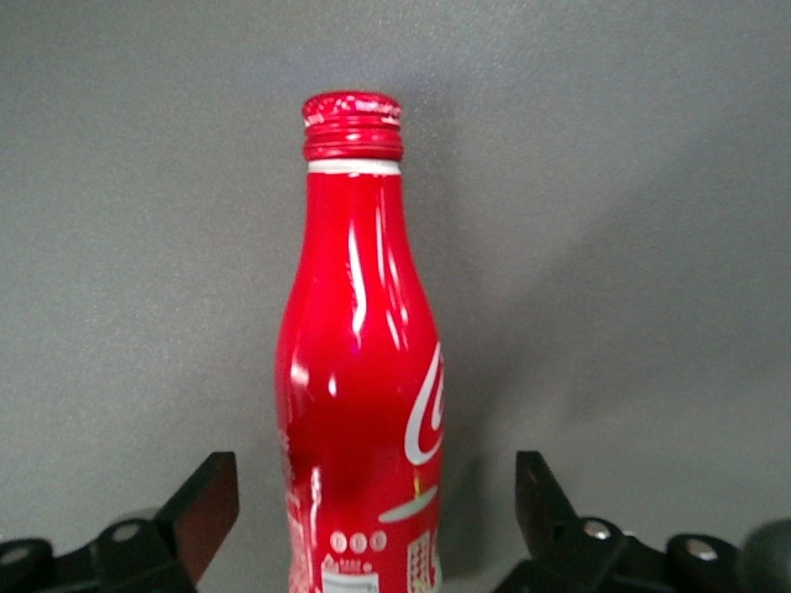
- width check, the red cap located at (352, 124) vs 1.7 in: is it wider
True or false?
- false
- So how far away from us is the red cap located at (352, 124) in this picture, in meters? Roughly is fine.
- About 0.12 m.
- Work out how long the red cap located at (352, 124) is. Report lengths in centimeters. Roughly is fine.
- That's around 3 cm.
